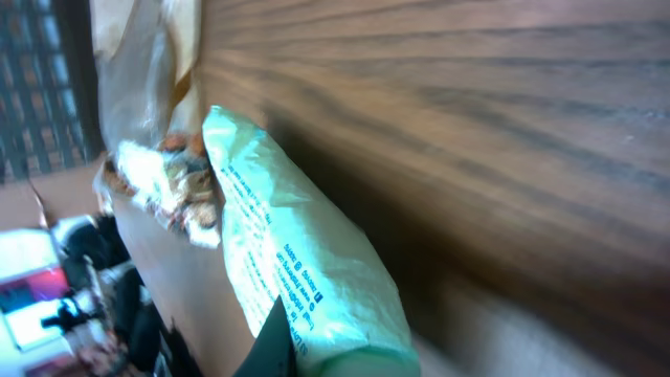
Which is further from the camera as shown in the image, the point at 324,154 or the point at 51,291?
the point at 51,291

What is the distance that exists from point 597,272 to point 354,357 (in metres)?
0.054

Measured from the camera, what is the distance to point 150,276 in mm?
498

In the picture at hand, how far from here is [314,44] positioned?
4.78 inches

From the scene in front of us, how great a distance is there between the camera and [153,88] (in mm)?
198

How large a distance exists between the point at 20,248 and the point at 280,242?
3446 mm

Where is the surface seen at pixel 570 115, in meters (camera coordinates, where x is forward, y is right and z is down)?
(0.068, 0.048, -0.014)

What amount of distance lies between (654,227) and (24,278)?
138.40 inches

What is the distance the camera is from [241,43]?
161 millimetres

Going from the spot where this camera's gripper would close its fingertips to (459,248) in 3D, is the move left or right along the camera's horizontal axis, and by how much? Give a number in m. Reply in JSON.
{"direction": "right", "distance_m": 0.036}

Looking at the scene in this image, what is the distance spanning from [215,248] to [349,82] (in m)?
0.186

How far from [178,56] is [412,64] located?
15.2 centimetres

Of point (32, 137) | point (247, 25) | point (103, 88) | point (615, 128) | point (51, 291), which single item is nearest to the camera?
point (615, 128)

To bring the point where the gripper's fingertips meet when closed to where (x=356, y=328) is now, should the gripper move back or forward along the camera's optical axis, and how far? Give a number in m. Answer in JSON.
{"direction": "back", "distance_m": 0.026}

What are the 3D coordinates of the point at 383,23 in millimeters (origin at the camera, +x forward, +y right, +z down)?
(97, 15, -47)

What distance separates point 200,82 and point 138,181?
83 millimetres

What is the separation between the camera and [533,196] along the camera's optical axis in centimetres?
7.7

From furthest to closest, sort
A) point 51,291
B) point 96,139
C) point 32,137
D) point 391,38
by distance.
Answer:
1. point 51,291
2. point 96,139
3. point 32,137
4. point 391,38

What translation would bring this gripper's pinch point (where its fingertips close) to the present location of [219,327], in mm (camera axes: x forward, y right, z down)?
(192, -96, 85)

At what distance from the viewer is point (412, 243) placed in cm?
10.6

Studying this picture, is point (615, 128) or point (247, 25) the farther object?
point (247, 25)

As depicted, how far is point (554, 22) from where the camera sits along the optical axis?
67mm

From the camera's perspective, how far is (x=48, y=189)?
63.0 cm

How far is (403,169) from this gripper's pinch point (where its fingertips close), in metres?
0.046

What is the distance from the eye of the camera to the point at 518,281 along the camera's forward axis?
0.083 meters

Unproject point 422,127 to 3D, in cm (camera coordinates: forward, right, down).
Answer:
(9.5, 2.5, -1.7)

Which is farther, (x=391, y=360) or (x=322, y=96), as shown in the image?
(x=322, y=96)
